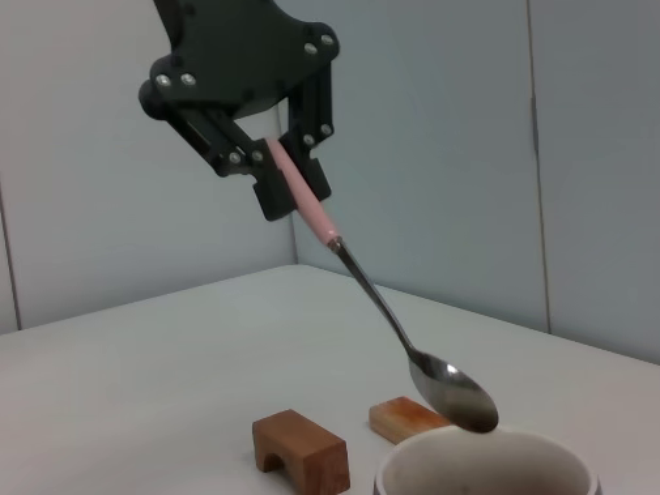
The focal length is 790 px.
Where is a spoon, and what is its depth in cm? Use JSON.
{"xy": [473, 417], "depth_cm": 31.1}
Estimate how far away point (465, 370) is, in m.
0.611
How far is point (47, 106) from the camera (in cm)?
83.6
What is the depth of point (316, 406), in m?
0.566
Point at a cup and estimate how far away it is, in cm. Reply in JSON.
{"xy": [447, 461], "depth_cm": 31.1}
